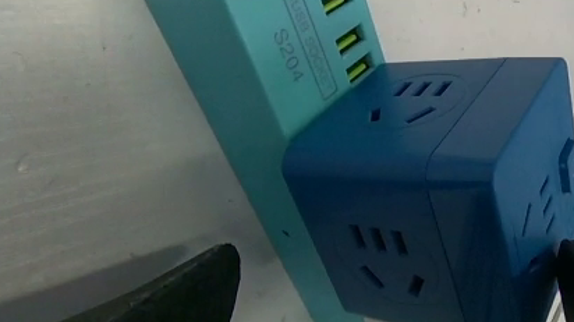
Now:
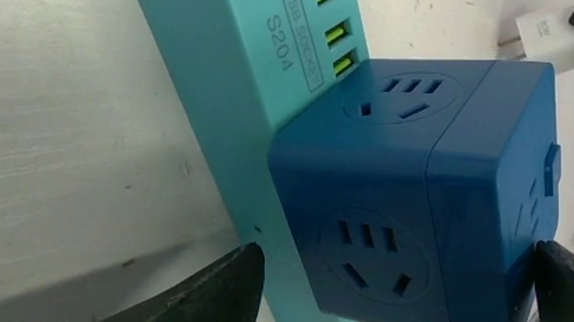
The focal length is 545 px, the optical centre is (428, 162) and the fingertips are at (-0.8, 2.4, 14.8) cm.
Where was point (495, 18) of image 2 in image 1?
[541, 13]
